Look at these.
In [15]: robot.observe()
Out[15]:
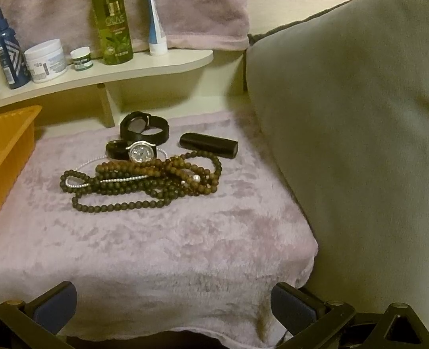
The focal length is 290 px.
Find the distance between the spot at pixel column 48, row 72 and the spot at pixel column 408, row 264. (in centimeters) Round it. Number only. 53
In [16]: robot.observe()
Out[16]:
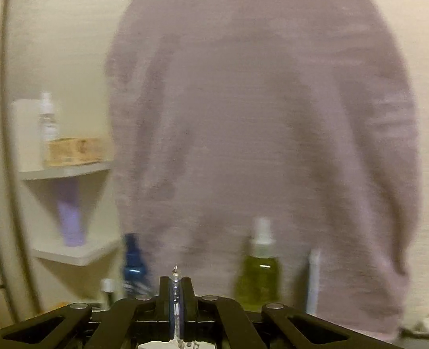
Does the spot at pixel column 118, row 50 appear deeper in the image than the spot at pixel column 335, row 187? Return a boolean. True
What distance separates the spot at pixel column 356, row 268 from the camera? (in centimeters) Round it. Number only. 34
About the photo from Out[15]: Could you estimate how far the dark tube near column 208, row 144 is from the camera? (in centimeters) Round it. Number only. 39
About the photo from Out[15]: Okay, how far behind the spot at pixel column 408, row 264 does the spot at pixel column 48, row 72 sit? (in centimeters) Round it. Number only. 19
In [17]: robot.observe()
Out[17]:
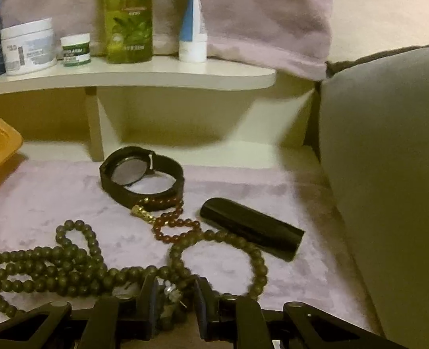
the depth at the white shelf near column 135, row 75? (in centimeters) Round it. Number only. 24
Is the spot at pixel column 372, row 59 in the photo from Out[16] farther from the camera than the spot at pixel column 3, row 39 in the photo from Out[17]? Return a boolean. True
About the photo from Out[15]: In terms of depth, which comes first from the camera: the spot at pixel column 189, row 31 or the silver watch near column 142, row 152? silver watch near column 142, row 152
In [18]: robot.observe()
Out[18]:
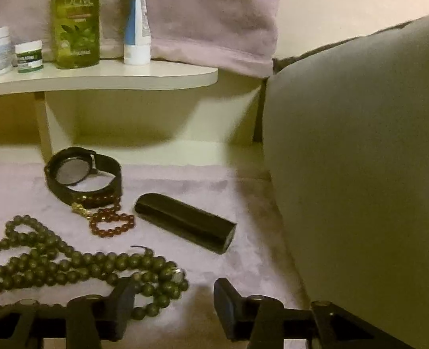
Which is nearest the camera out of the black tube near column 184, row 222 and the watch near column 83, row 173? black tube
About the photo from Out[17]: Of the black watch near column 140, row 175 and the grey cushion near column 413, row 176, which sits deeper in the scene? black watch
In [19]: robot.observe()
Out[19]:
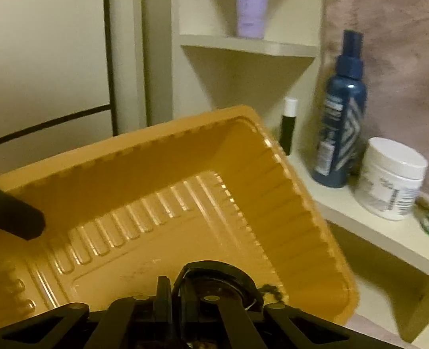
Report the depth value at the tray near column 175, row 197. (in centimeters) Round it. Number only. 26
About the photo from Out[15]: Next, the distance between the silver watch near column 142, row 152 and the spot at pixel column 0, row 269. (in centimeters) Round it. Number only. 23
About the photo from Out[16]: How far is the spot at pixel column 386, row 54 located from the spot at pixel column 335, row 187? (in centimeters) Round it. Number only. 18
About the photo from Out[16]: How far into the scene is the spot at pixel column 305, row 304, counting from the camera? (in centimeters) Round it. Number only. 34
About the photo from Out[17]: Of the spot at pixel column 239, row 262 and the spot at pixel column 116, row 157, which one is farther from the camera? spot at pixel column 116, row 157
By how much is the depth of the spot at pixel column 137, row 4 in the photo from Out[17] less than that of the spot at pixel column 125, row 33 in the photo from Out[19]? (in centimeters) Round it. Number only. 19
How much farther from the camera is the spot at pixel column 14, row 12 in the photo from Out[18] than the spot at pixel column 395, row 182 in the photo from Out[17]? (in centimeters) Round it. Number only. 9
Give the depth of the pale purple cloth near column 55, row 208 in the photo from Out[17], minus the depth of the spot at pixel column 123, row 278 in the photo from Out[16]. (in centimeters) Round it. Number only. -18
